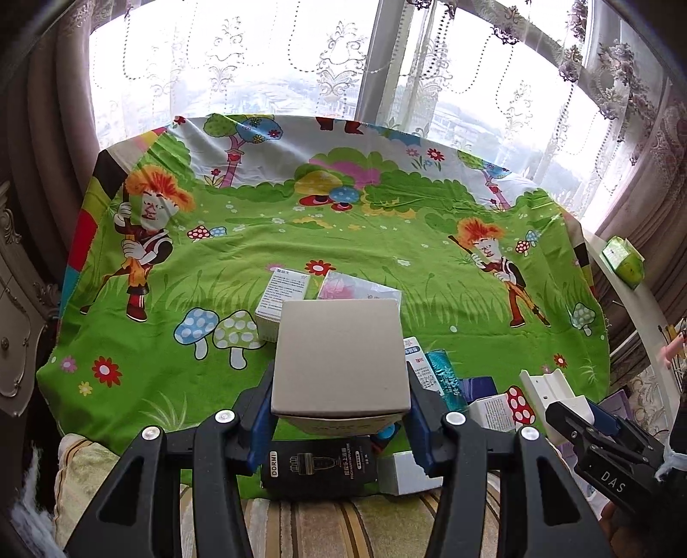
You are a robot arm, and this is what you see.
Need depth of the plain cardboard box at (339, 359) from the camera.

The plain cardboard box at (339, 359) lies at roughly 10 centimetres from the camera.

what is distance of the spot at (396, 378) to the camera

The camera sees the spot at (396, 378) at a depth of 9 centimetres.

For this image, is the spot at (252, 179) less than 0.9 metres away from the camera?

yes

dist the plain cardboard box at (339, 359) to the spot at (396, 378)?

Taking depth into account, the plain cardboard box at (339, 359) and the spot at (396, 378) are 2 centimetres apart.

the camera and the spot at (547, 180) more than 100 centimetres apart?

no

